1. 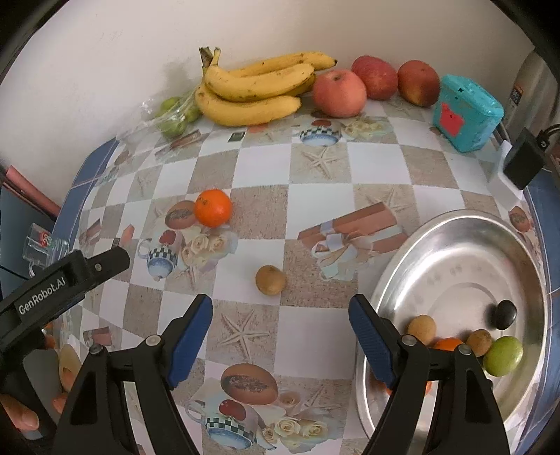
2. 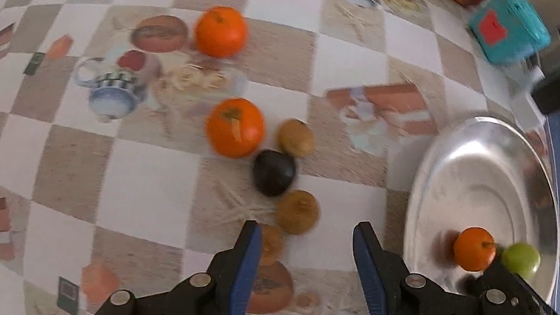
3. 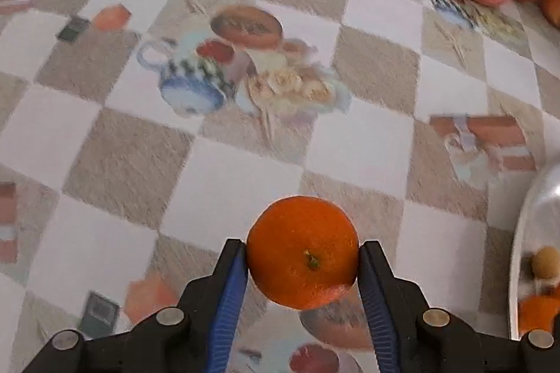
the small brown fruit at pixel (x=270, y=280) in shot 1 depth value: 17.1cm.
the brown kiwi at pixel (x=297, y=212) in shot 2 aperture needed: 2.7cm.
